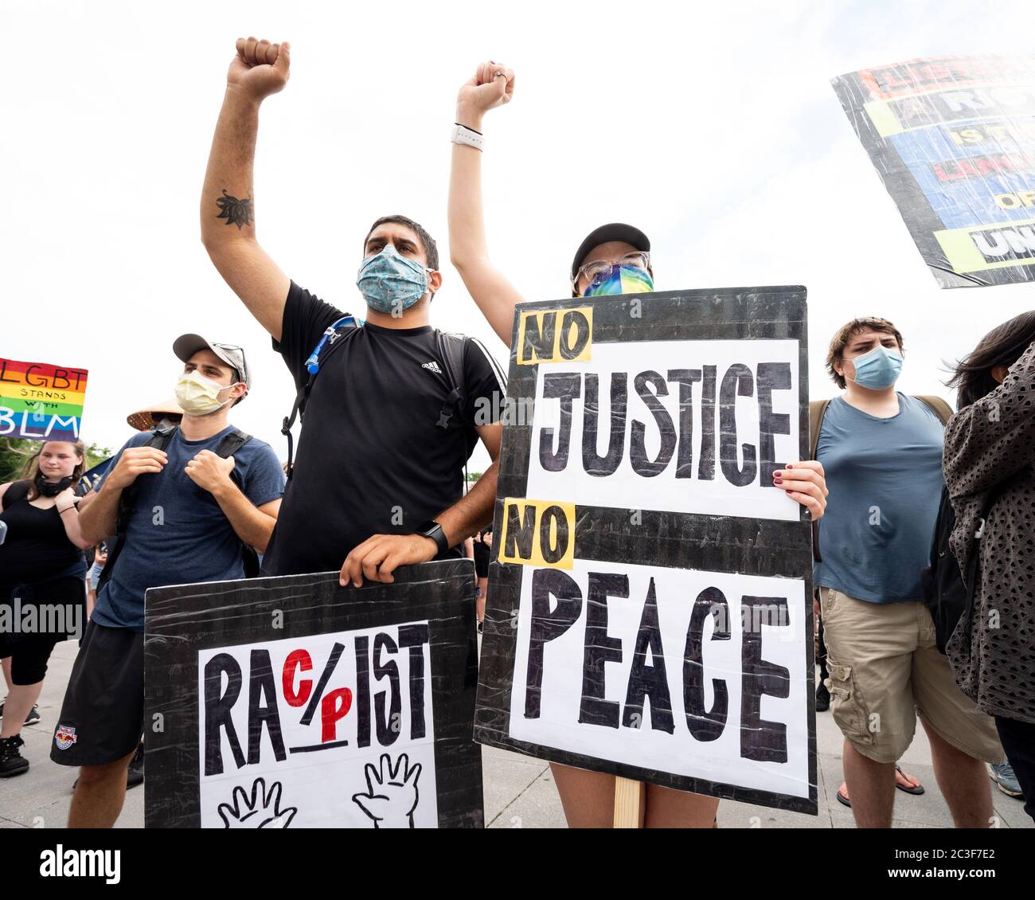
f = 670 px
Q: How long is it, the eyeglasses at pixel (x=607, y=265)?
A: around 0.15 m
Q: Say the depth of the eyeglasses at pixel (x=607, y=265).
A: around 1.30 m
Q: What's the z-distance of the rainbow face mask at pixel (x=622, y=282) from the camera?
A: around 1.27 m
